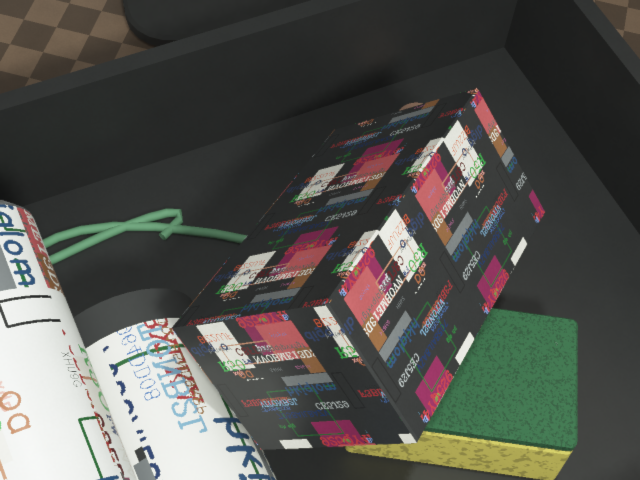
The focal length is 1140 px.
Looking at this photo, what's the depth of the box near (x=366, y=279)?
14.7 inches or so.
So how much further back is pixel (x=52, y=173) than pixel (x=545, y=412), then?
Around 3.0 inches, I think.
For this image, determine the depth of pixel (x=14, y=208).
Estimated at 16.1 inches.
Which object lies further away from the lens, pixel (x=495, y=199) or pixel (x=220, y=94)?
Pixel (x=220, y=94), I'd say.
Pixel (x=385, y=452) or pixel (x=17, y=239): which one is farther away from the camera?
Probably pixel (x=385, y=452).
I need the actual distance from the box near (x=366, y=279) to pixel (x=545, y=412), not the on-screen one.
Best guess: 5.2 inches.
